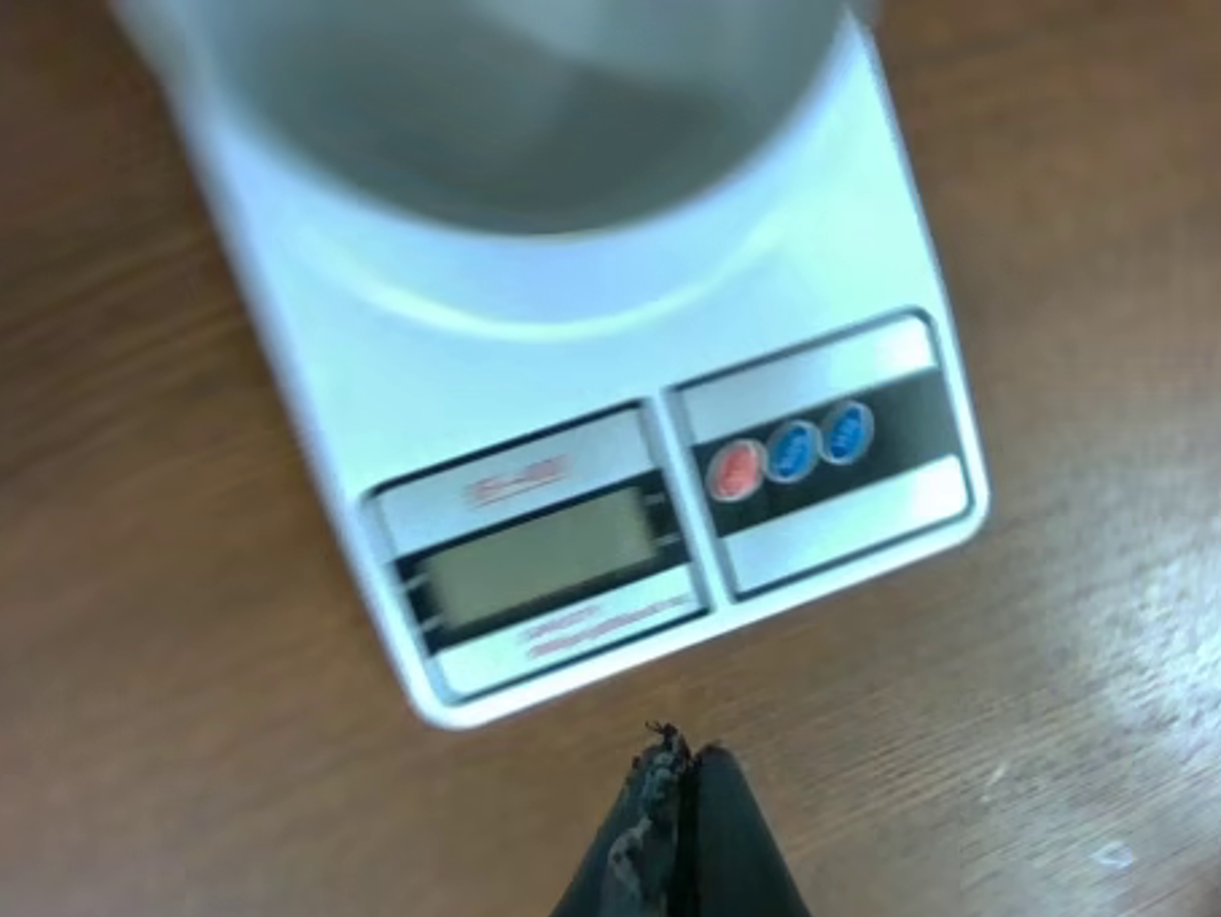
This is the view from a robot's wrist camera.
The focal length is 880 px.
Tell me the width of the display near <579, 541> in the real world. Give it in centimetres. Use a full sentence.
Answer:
To grasp the display near <579, 541>, the gripper must open about 1.8 cm.
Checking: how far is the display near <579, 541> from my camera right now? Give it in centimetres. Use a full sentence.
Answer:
Looking through the camera, the display near <579, 541> is about 20.8 cm away.
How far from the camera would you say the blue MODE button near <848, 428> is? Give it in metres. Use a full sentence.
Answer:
Measured from the camera, the blue MODE button near <848, 428> is 0.217 m away.
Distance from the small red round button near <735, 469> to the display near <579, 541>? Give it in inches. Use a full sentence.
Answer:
As the crow flies, the display near <579, 541> to the small red round button near <735, 469> is 1.6 in.
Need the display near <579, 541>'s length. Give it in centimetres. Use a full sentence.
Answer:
The estimate for the length of the display near <579, 541> is 5.2 cm.
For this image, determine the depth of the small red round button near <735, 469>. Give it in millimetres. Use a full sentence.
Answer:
From where the picture was taken, the small red round button near <735, 469> is about 213 mm away.
